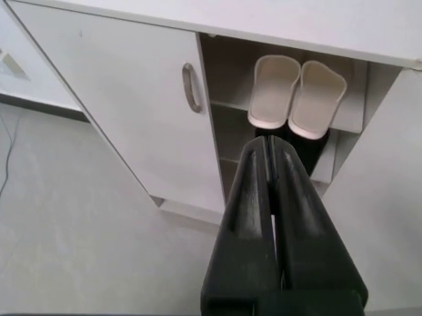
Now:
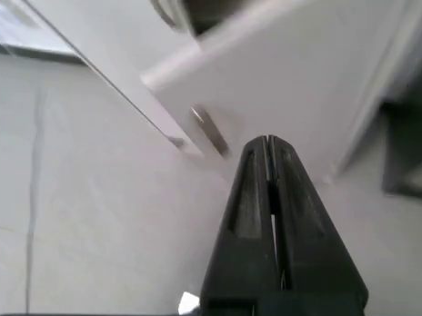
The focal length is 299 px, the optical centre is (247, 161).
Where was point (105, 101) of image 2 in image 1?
[86, 153]
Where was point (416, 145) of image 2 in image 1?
hidden
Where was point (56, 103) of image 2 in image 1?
[32, 152]
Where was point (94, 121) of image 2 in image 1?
[71, 172]
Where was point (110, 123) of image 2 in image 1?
[88, 175]
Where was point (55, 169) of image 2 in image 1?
[19, 220]
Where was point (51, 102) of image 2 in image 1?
[26, 149]
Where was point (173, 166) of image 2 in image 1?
[150, 223]
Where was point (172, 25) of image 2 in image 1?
[195, 109]
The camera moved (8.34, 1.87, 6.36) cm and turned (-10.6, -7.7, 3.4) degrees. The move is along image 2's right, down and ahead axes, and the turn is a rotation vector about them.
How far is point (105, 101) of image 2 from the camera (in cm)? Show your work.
Same point in image 1: (86, 153)
Lens distortion: small
Corrected for the turn = (86, 153) rotated by (10.6, 7.7, -3.4) degrees = (130, 107)
Disparity in x = 130 − 105 = 25 px
Pixels from centre = 130 − 247 = -117 px
Depth = (focal length × move right − pixels from centre × move ahead) / disparity = (299 × 8.34 − (-117) × 6.36) / 25 = (2493.66 − (-744.12)) / 25 = 3237.78 / 25 = 129.5 cm
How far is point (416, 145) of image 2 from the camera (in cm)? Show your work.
Same point in image 1: hidden, so can't triangulate
Depth by eye ≈ 72.7 cm
